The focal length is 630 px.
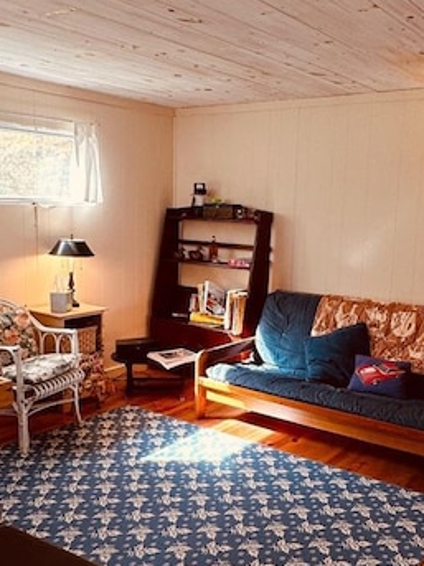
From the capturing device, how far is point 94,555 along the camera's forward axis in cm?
274

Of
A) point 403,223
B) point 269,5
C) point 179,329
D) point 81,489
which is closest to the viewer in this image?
point 269,5

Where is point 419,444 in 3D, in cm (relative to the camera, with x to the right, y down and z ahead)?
(122, 96, 359)

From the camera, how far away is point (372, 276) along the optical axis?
4.75 meters

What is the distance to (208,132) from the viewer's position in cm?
569

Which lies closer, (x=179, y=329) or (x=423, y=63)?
(x=423, y=63)

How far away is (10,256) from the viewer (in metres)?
4.76

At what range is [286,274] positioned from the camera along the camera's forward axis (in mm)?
5252

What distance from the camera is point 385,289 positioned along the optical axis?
4677mm

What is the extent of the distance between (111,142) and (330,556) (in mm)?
3806

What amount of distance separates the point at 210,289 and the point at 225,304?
214 mm

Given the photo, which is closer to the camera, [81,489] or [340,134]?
[81,489]

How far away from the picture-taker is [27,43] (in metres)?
3.65

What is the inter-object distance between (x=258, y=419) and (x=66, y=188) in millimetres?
2351

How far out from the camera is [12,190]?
4.78 meters

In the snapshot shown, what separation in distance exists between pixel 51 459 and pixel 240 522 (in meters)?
1.33

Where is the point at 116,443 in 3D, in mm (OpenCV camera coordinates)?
(-607, 1040, 4028)

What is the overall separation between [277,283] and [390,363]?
1404 mm

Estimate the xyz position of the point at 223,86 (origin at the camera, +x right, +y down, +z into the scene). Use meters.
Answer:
(0.09, -1.37, 4.65)

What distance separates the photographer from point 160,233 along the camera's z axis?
5.93 meters

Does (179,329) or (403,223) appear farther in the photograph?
(179,329)

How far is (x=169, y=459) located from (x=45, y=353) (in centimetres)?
137

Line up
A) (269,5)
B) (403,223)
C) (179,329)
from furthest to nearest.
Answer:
(179,329) → (403,223) → (269,5)
